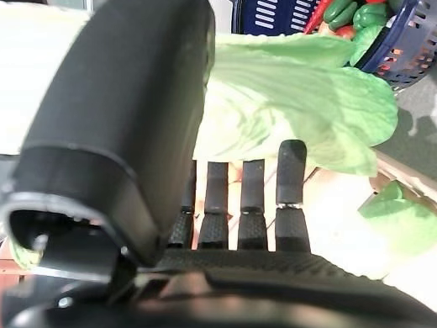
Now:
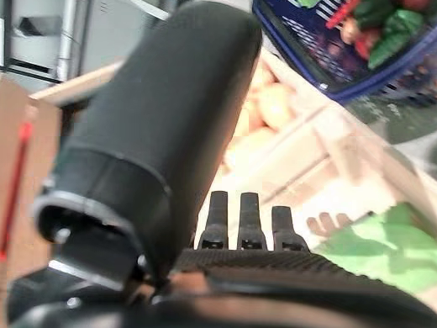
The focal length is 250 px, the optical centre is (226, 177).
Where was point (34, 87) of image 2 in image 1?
hidden
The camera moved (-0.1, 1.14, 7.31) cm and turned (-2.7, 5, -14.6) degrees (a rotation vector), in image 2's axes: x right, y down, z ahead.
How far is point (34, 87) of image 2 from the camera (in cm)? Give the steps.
Same point in image 1: hidden, so can't triangulate
Depth ≈ 174.0 cm
